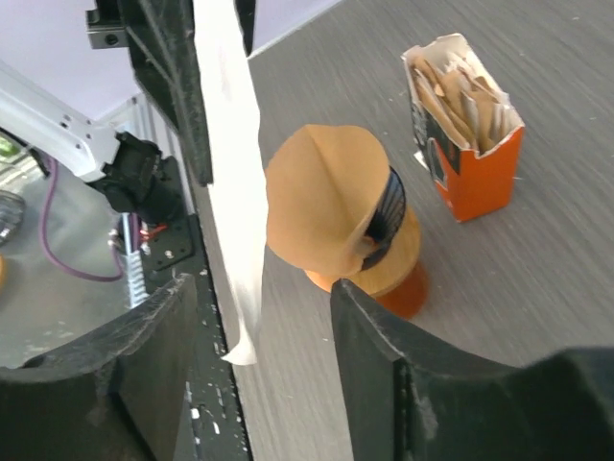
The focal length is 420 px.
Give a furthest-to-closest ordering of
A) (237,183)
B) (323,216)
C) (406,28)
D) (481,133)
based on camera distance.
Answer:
(406,28), (481,133), (323,216), (237,183)

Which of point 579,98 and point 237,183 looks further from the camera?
point 579,98

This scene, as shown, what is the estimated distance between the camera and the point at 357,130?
28.5cm

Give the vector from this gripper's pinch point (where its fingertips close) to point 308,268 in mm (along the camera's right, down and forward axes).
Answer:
(16, 4, 111)

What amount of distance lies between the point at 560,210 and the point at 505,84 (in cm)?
18.1

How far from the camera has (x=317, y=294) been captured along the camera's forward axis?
19.34 inches

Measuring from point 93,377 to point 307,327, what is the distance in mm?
426

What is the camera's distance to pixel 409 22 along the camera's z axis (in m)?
0.632

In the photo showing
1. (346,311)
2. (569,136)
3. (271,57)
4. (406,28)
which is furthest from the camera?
(271,57)

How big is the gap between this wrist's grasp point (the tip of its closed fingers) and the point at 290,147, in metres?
0.180

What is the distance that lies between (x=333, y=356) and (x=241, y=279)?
31.9 centimetres

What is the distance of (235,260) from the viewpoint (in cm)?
16.0

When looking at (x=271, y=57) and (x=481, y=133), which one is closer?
(x=481, y=133)

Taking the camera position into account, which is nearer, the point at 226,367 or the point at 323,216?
the point at 323,216

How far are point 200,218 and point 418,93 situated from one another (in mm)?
347

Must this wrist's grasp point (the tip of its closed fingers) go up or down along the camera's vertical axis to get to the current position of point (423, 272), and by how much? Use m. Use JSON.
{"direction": "down", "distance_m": 0.024}

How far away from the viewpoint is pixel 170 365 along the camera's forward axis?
0.352ft

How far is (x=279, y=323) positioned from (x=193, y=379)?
12.8 centimetres

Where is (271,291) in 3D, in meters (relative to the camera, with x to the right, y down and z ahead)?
(-0.044, 0.076, 0.513)

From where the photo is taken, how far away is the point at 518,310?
414mm

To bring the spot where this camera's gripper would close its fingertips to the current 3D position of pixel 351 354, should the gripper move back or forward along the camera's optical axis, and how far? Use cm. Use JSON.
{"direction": "back", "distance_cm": 3.4}

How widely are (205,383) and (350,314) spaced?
16.79 inches

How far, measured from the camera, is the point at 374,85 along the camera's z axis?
0.602 m

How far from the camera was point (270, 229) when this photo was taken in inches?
11.10

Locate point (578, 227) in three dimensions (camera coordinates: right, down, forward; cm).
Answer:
(26.5, -0.3, 42.8)

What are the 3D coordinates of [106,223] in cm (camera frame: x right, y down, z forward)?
(-34.0, -1.2, 67.4)

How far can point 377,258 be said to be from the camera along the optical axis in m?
0.309
